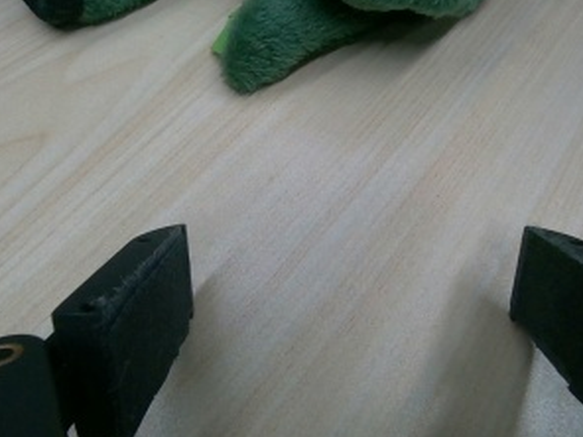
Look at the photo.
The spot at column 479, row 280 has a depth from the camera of 10.5cm.
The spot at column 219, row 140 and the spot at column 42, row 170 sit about 5.1cm from each other.
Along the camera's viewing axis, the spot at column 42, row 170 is 12.8cm out.
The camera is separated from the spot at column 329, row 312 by 10.3cm.
